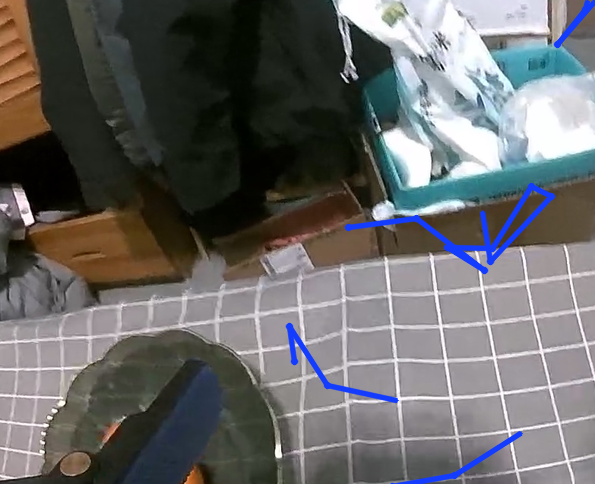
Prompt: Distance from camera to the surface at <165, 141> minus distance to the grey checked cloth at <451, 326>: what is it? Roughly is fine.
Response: ~22 cm

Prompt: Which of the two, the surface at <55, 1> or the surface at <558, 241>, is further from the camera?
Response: the surface at <558, 241>

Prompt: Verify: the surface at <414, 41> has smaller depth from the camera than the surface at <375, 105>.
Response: yes

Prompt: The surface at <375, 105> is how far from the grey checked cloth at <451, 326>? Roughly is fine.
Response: ~41 cm

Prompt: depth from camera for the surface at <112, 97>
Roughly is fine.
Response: ~59 cm

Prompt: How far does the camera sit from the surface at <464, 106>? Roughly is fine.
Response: ~56 cm

